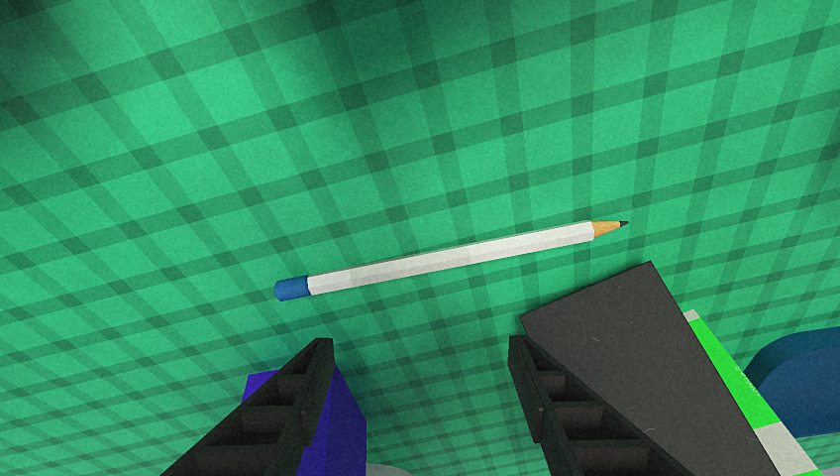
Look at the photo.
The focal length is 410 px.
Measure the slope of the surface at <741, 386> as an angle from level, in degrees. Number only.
90

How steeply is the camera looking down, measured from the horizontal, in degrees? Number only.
50

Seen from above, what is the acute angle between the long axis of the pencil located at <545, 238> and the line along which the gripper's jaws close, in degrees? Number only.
10

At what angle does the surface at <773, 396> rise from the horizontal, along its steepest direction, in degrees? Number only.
0

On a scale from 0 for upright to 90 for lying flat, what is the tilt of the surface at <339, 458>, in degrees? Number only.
0

